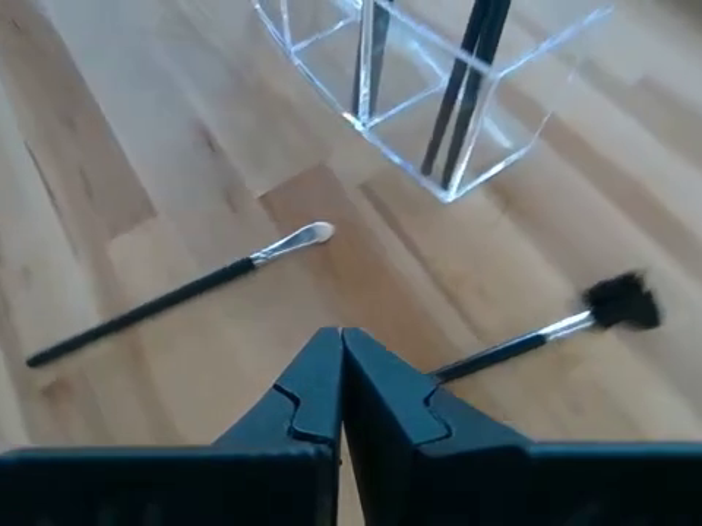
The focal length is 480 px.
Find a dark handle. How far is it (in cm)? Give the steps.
Location: (225, 275)
Opposite edges: (28, 365), (252, 262)
Apparent size = √((252 - 28)² + (365 - 262)²) = 247 px
Physical size ≈ 10.5 cm
Distance from the camera = focal length × physical size / apparent size = 480 × 10.5 / 247 = 20.4 cm
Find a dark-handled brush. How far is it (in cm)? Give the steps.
Location: (313, 234)
Opposite edges: (27, 361), (332, 226)
Apparent size = √((332 - 27)² + (361 - 226)²) = 334 px
Physical size ≈ 14.5 cm
Distance from the camera = focal length × physical size / apparent size = 480 × 14.5 / 334 = 20.8 cm
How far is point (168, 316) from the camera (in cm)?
20.8
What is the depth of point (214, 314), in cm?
20.7
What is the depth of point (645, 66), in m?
0.245
